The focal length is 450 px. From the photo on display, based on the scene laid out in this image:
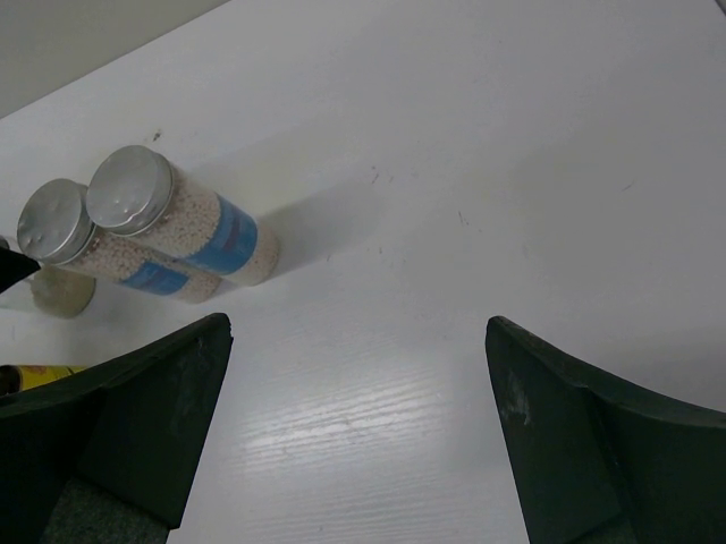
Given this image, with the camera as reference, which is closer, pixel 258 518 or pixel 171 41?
pixel 258 518

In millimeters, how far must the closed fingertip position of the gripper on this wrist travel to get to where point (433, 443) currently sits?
205

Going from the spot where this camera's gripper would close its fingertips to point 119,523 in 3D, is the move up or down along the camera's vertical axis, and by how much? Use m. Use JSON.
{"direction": "down", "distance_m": 0.033}

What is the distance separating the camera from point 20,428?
6.5 centimetres

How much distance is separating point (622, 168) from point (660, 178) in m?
0.026

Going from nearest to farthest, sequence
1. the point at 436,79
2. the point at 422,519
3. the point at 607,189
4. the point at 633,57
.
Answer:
1. the point at 422,519
2. the point at 607,189
3. the point at 633,57
4. the point at 436,79

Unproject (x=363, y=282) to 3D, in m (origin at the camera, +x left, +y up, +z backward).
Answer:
(0.008, -0.012, -0.369)

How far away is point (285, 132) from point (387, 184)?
0.419 ft

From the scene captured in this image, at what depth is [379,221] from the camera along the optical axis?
379 millimetres

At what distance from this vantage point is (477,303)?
335 millimetres

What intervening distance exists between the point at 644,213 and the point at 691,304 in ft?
0.228

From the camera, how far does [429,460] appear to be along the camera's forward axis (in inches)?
12.42

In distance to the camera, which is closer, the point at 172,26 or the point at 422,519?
the point at 422,519

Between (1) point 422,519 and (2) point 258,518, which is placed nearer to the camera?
(1) point 422,519

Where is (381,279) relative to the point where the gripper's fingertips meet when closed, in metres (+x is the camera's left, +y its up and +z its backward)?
(-0.013, 0.010, -0.215)

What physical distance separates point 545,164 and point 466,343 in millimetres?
153

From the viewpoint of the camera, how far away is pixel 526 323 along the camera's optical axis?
12.60 inches

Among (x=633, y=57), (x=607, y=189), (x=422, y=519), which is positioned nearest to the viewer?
(x=422, y=519)

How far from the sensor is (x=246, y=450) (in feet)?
1.184

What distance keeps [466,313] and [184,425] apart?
0.250 m

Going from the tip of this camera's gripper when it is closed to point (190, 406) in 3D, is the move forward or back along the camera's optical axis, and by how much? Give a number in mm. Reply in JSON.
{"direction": "back", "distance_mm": 29}

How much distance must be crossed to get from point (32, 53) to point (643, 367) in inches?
27.97

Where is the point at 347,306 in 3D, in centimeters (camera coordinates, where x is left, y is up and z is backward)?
(2.1, -3.1, -36.7)

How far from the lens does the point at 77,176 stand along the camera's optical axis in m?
0.520

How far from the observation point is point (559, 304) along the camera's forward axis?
1.038 feet

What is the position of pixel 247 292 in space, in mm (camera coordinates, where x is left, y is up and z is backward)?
(113, -22, -402)

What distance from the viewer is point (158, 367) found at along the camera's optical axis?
10.3 cm
